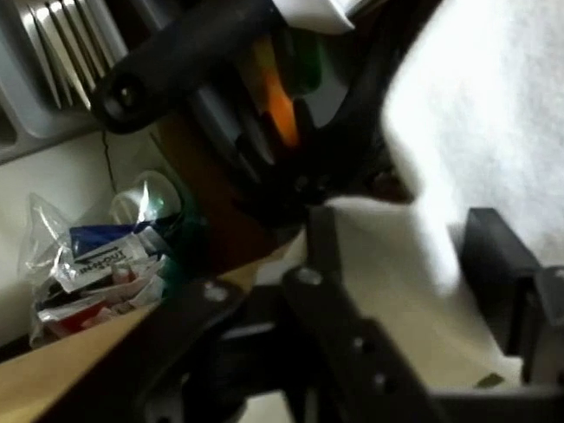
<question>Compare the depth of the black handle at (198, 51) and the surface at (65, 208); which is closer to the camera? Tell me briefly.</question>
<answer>The black handle at (198, 51), I think.</answer>
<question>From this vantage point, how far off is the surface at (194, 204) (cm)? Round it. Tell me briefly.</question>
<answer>I'd estimate 35 centimetres.</answer>
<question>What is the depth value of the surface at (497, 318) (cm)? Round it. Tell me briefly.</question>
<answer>That's 15 centimetres.</answer>
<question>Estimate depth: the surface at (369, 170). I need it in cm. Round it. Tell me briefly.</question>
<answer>Somewhere near 30 centimetres.</answer>
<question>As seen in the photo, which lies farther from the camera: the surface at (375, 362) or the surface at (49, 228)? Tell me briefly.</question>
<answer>The surface at (49, 228), I'd say.</answer>
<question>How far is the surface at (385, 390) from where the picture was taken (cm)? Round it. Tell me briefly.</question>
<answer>9 centimetres, roughly.</answer>
